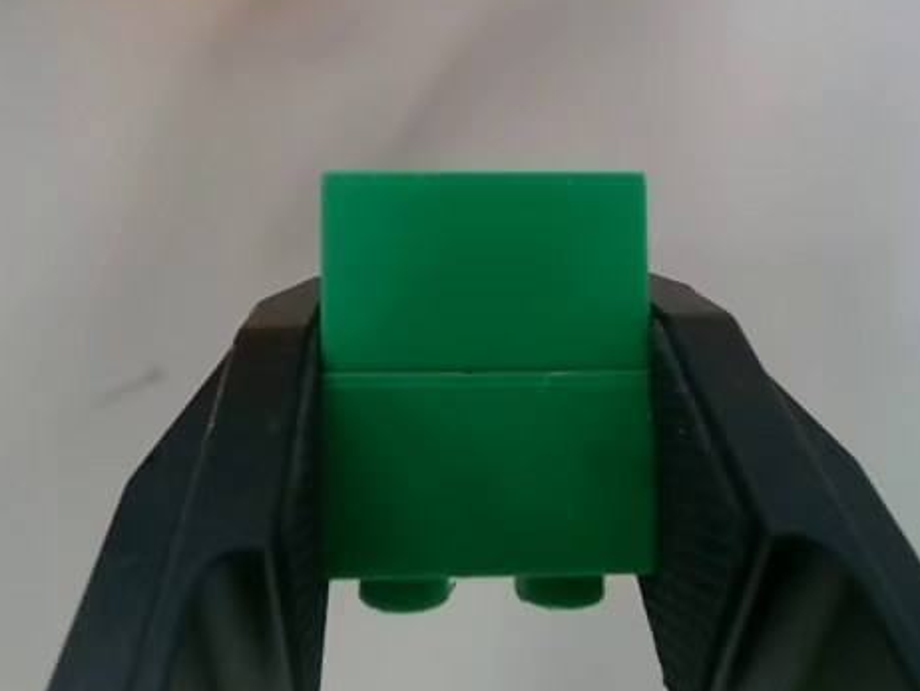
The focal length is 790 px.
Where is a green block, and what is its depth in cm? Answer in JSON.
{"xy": [451, 271], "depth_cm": 7.7}
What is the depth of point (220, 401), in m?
0.068
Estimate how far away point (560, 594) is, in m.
0.076
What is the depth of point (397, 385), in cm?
7.6
